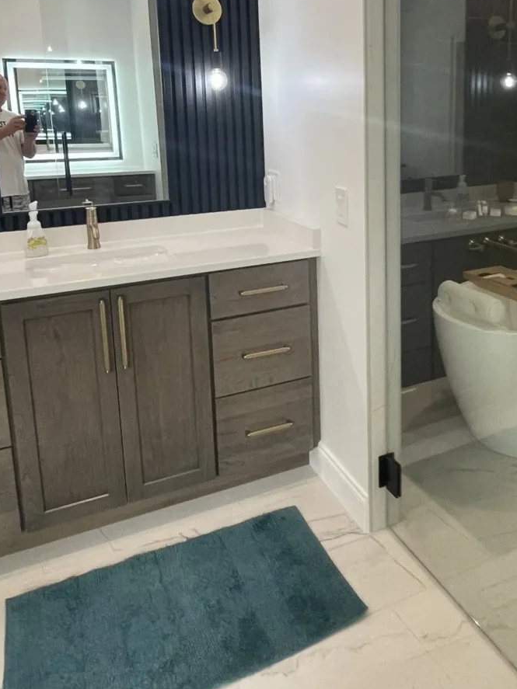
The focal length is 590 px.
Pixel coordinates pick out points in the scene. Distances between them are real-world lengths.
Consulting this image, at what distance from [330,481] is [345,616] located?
0.61m

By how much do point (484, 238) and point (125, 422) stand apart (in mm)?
1461

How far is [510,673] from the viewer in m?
1.77

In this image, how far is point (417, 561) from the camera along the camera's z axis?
2.17 meters

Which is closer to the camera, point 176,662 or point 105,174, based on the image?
point 176,662

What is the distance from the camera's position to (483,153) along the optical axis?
6.78 feet

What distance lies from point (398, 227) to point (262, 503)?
1.23m

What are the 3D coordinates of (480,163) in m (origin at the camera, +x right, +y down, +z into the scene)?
(0.85, -0.69, 2.08)

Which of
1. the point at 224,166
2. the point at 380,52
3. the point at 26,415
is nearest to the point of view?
the point at 380,52

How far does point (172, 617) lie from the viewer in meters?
2.08

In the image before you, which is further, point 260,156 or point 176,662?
point 260,156

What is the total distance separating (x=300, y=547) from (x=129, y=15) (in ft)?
6.97

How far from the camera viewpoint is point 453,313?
7.35 feet

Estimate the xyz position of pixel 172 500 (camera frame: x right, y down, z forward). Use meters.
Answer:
(-0.28, 0.53, 2.44)

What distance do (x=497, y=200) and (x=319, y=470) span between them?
1327mm

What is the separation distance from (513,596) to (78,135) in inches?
88.1

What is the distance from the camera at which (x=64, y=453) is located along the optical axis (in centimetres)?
223

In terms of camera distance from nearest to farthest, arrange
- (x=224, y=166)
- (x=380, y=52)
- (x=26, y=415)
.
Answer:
(x=380, y=52) < (x=26, y=415) < (x=224, y=166)

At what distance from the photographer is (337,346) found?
7.44ft

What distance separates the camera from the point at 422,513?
226 cm

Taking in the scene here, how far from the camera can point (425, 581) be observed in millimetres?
2088

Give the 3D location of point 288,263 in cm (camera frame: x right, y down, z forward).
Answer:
(13, -33, 226)
